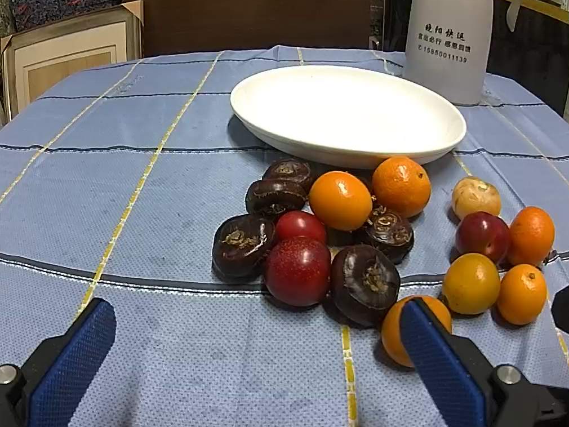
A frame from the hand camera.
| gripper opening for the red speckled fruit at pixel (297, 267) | 0.034m |
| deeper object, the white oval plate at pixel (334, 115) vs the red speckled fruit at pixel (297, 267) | the white oval plate |
